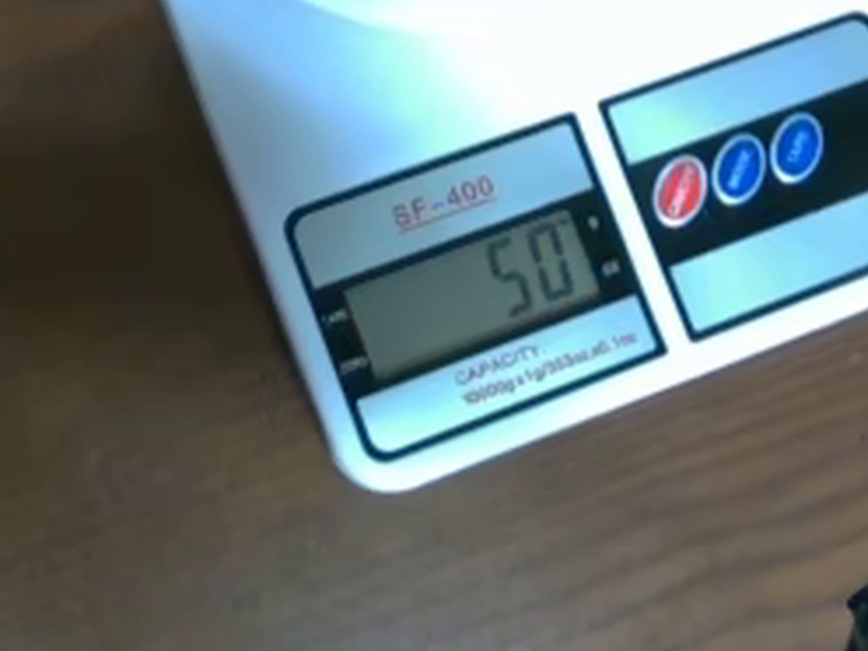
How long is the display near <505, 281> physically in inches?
2.0
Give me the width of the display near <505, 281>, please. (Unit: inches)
0.8
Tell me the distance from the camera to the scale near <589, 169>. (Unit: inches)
9.6
